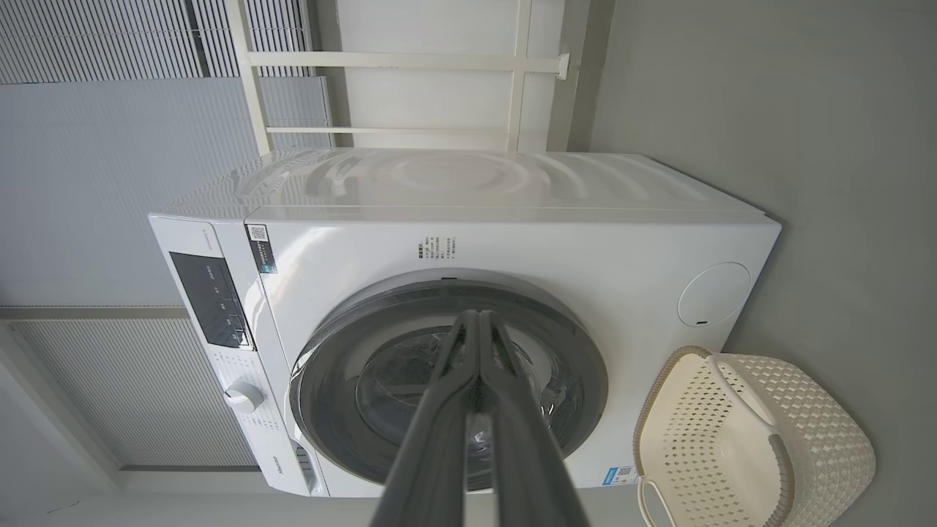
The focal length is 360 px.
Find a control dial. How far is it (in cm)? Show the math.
Location: (244, 396)
Edge pixels: (230, 384), (255, 409)
Apparent size = sqrt((255 - 230)**2 + (409 - 384)**2) = 35 px
True size ~ 5.4 cm
Distance = focal length * true size / apparent size = 360 * 5.4 / 35 = 55.5 cm
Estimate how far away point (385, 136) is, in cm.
115.1
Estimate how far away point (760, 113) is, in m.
0.494
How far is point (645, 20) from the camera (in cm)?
79.1
